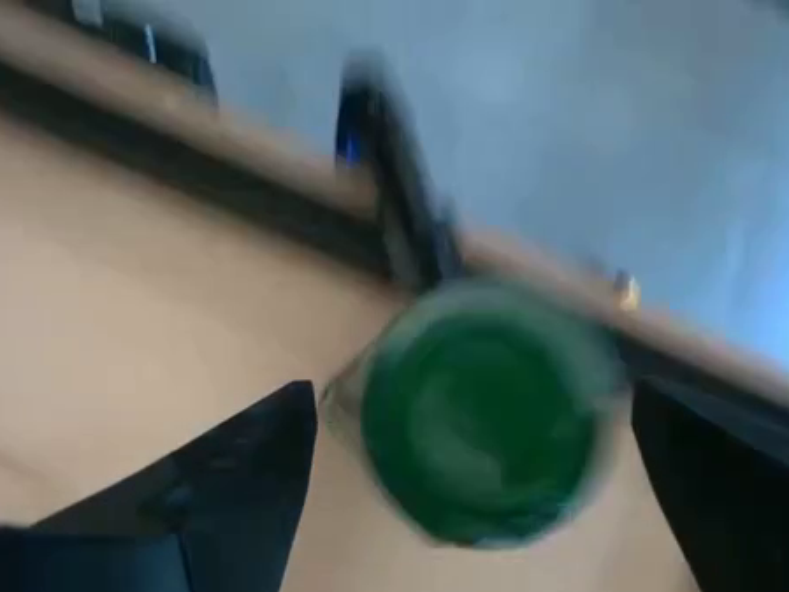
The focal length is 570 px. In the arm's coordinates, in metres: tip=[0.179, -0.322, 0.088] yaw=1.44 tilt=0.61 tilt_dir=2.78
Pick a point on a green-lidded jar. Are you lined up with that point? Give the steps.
Green-lidded jar: at (480, 417)
Where the gripper would land if it went straight down: (471, 413)
Gap right in the picture ≈ -0.002 m
Gap up in the picture ≈ -0.002 m
Picture right, in the arm's axes = (cos(yaw), sin(yaw)) = (cos(1.44), sin(1.44)) = (0.130, 0.991)
Picture up, in the arm's axes = (-sin(yaw), cos(yaw)) = (-0.991, 0.130)
Move = gap right × picture right + gap up × picture up = -0.002 × (0.130, 0.991) + (-0.002) × (-0.991, 0.130) = (0.002, -0.002) m
Goal = tip + move = (0.179, -0.322) + (0.002, -0.002) = (0.181, -0.324) m
Length of the move = √(0.002² + (-0.002)²) = 0.003 m
Lined up (within 0.02 m)? 0.003 < 0.02, so yes
